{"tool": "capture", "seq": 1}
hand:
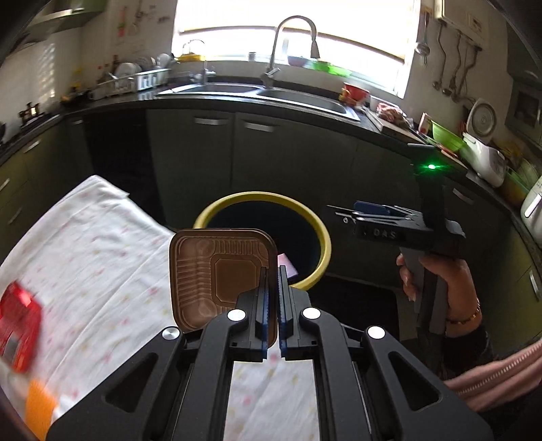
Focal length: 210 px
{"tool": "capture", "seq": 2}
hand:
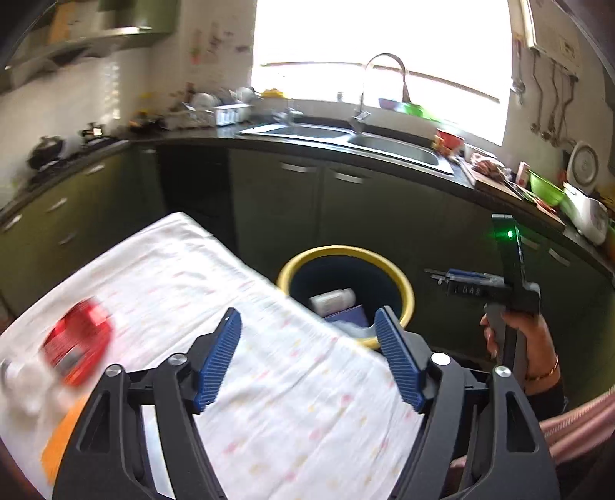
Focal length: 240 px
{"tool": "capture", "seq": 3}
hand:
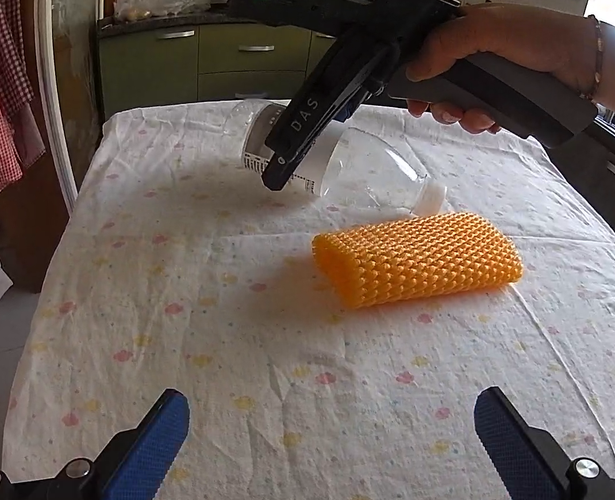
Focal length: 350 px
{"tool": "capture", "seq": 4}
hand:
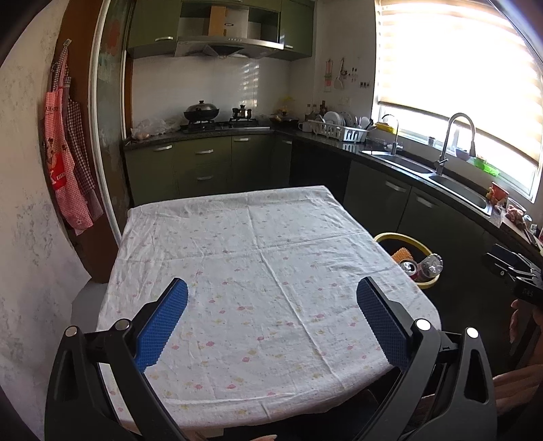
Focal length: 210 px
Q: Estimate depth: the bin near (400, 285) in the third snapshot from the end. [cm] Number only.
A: 41.1
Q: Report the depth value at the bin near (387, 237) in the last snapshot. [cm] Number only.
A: 57.8
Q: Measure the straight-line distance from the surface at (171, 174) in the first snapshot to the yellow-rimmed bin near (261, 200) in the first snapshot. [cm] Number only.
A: 60.4
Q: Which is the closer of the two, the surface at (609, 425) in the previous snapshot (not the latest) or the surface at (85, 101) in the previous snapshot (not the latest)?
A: surface at (609, 425) in the previous snapshot (not the latest)
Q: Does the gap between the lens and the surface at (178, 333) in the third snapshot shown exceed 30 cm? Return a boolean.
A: false
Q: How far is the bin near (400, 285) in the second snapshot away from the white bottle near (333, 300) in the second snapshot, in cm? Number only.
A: 13.2
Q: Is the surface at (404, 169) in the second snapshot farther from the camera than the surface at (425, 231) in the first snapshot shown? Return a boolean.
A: true
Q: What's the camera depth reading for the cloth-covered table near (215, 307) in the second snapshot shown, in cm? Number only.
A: 28.4
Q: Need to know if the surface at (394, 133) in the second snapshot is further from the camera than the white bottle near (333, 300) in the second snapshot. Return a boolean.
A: true
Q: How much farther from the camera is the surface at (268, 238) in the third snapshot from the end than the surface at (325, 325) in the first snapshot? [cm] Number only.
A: 93.2
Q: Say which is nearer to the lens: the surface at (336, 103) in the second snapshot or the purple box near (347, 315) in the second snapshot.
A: purple box near (347, 315) in the second snapshot
